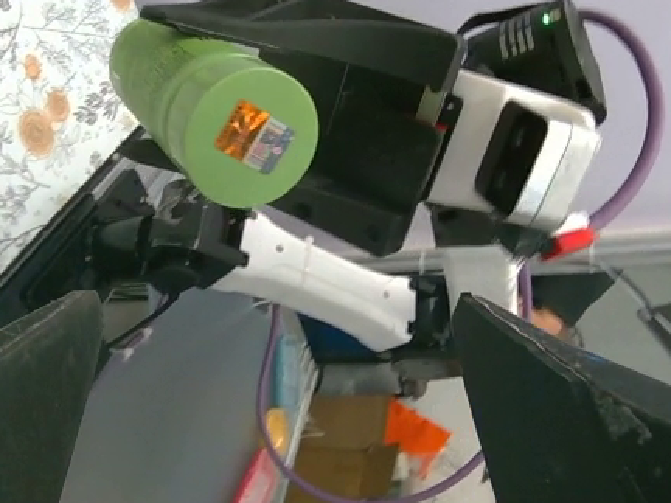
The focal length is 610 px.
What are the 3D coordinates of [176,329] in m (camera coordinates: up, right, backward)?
(-0.088, -0.179, -0.675)

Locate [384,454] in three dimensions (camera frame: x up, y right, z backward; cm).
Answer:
(-73.2, 17.3, -224.3)

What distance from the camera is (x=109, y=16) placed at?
59.7 centimetres

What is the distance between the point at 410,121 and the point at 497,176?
43 millimetres

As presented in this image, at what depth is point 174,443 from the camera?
0.654 metres

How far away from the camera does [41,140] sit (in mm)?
493

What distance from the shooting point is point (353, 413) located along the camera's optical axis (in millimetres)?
2441

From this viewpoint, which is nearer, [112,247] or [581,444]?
[581,444]

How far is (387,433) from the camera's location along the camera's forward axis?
7.743 ft

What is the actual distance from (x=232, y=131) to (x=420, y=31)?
91mm

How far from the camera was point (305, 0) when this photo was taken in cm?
26.4

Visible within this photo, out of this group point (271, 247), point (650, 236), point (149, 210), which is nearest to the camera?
point (271, 247)

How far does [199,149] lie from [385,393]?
2.501m

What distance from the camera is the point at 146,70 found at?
0.724 feet

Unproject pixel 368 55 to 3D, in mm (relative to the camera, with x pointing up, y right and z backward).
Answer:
(78, 13, -241)

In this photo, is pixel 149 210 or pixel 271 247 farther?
pixel 149 210

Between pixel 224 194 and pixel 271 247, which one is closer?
pixel 224 194

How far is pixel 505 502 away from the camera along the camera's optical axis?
12.1 centimetres

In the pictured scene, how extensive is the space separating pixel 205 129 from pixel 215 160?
0.038 feet

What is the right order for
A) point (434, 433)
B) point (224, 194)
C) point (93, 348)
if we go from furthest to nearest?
point (434, 433), point (224, 194), point (93, 348)

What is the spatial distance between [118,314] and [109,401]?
0.081 meters

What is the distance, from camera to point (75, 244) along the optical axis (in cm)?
51.4

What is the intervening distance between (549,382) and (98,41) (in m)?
0.592
